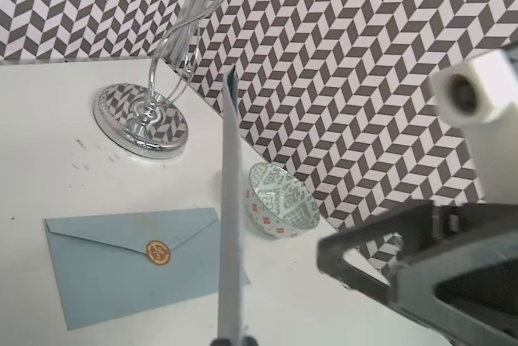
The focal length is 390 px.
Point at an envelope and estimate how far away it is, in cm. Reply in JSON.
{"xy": [112, 282], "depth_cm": 38.7}
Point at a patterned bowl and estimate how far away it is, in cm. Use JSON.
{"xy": [282, 207], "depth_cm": 55.4}
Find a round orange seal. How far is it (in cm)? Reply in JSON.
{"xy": [158, 251], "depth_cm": 43.9}
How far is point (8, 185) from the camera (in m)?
0.410
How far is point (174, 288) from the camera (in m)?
0.418
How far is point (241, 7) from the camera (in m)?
0.778
